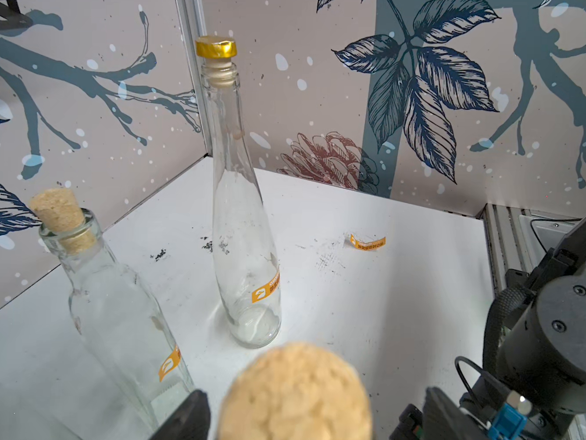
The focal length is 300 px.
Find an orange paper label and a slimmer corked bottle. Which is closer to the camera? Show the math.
Orange paper label: at (367, 245), depth: about 55.9 cm
Slimmer corked bottle: at (244, 247), depth: about 30.7 cm
Compare the depths: 30.7 < 55.9
Answer: slimmer corked bottle
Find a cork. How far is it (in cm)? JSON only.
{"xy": [54, 205], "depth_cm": 17.3}
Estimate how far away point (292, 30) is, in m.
0.605
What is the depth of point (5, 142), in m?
0.437
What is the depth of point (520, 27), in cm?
48.1
